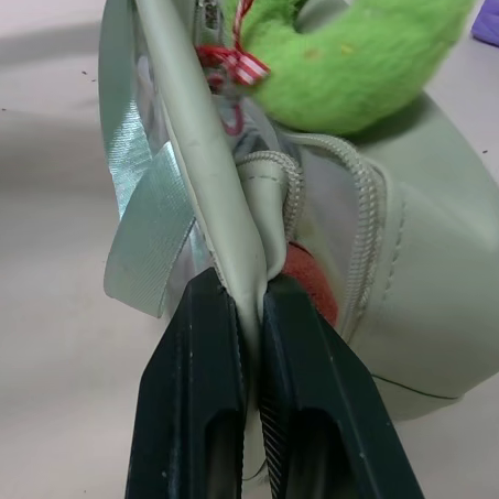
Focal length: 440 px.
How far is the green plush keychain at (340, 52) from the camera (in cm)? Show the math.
True size ~ 4.9 cm
Endpoints: (248, 52), (447, 52)
Size in pixels = 447 - 248 = 199 px
Distance from the camera = focal length * true size / size in pixels = 440 * 4.9 / 199 = 10.8 cm
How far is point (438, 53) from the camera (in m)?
0.10
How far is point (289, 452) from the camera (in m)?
0.06
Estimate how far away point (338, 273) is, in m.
0.09
